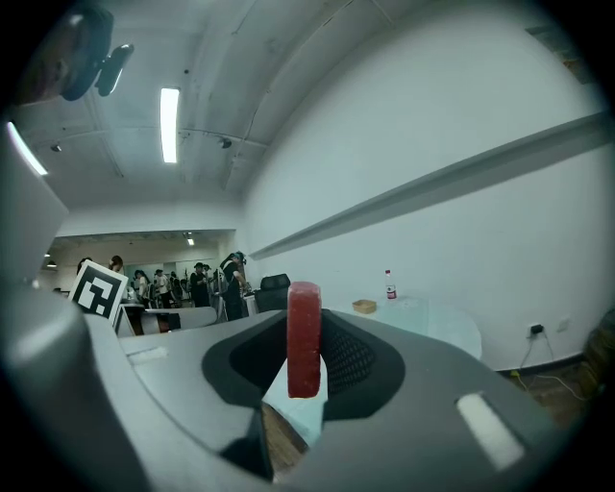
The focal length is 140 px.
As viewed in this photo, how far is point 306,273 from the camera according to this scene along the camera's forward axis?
1.79m

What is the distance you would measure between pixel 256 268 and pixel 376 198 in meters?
2.84

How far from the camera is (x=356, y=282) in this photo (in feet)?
4.13

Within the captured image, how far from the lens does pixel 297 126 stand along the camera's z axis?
148.7 cm

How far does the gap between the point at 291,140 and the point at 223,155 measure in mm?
1487

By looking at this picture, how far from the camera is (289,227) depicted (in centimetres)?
171.8

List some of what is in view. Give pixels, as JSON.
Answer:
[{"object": "meat", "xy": [304, 339]}]

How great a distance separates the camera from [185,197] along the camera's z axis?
245.7 centimetres

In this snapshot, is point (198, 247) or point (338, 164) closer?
point (338, 164)

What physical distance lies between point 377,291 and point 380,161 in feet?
3.25

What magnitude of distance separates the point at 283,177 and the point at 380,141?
4.045 ft

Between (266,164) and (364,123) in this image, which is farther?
(266,164)

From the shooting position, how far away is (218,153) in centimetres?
209.7

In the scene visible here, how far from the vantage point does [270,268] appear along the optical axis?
2558mm

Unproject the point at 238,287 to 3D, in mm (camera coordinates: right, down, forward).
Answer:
(-1124, 727, 2170)

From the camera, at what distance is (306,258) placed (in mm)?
1774

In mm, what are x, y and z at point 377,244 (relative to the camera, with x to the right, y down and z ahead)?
(547, 13, 1091)

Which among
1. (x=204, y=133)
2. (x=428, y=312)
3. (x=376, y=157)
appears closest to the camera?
(x=428, y=312)
